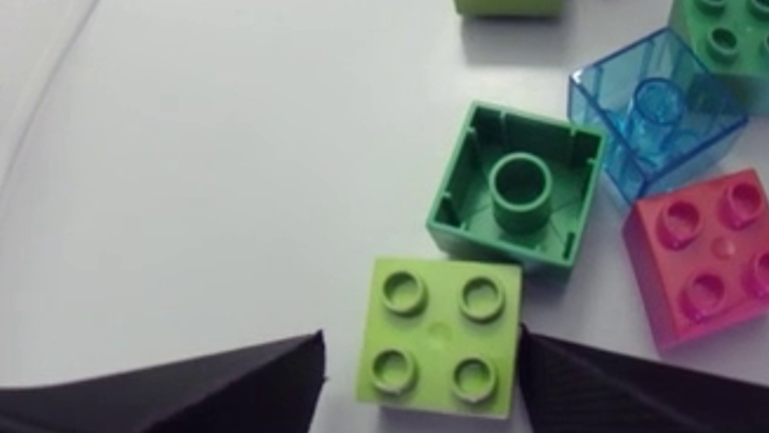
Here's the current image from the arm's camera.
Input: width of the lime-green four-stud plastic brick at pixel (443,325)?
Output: 3.0 centimetres.
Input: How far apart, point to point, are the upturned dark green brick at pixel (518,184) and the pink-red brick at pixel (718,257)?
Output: 4.8 centimetres.
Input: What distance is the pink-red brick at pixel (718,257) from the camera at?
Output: 9.9 centimetres.
